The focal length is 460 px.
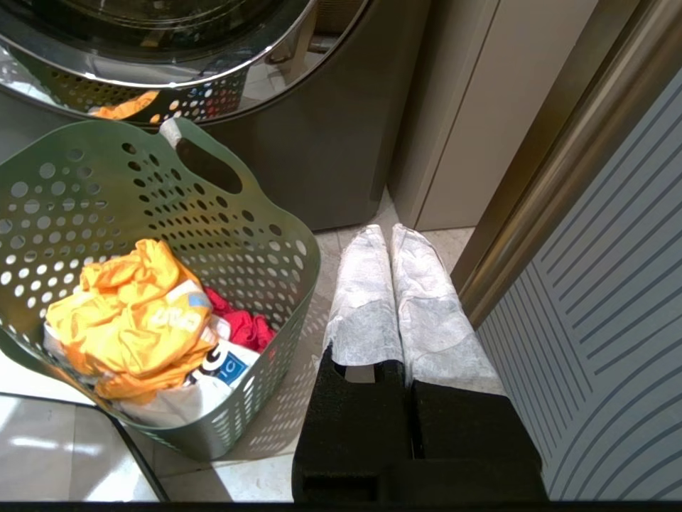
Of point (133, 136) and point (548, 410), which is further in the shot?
point (133, 136)

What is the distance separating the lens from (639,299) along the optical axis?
0.859ft

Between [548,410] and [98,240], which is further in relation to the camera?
[98,240]

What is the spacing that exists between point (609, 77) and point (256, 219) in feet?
1.350

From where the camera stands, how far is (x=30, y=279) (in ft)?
2.054

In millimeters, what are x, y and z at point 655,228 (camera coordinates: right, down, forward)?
(175, -15, 251)

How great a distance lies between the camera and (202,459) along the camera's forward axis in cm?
61.4

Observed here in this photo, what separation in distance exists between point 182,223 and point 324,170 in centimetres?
23.9

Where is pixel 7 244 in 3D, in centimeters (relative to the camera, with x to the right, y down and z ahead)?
(-41.5, -1.5, 57.3)

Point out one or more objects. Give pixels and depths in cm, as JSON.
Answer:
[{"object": "beige wall panel", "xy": [454, 107], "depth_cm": 67.3}]

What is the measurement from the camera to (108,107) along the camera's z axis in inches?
22.29

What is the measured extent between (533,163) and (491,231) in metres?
0.078

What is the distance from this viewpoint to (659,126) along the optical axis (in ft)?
0.831

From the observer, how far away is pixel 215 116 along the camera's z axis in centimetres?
60.7

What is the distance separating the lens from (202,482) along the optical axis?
0.641 meters

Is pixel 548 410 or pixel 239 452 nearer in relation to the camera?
pixel 548 410

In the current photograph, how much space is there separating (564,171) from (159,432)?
16.94 inches

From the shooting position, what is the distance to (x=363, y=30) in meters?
0.565
